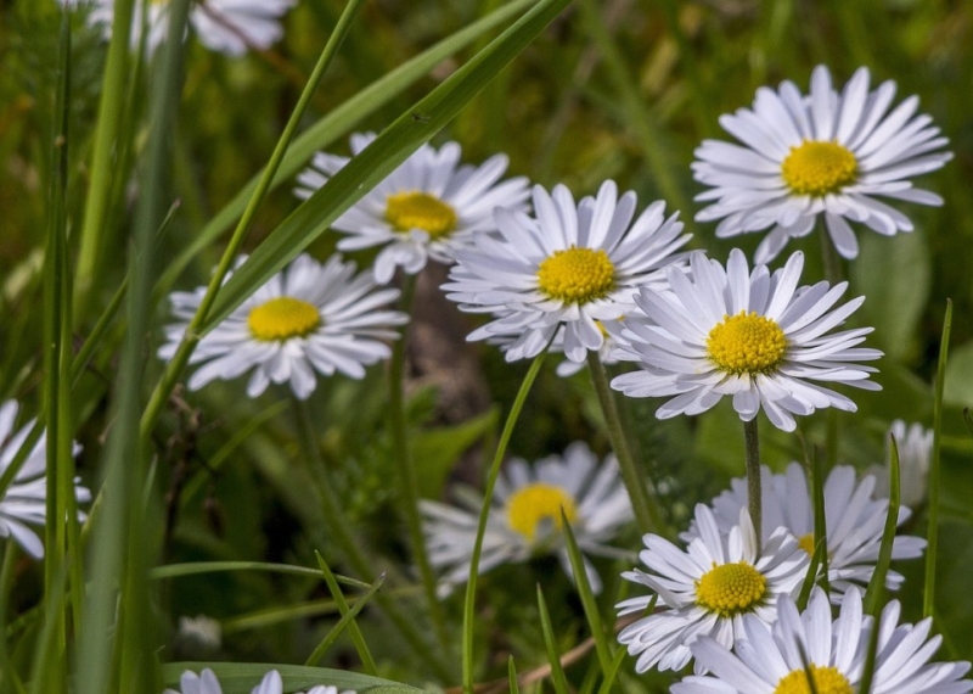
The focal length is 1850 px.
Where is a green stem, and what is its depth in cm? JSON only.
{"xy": [485, 513], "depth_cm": 16.6}
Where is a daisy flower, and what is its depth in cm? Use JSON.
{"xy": [743, 341], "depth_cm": 16.2}
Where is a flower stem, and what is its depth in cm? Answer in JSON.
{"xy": [623, 451], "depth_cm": 17.6}
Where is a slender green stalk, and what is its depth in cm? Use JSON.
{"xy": [410, 465], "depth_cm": 21.3}
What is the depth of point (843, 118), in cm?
20.6
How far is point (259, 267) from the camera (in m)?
0.18
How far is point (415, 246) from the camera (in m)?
0.21
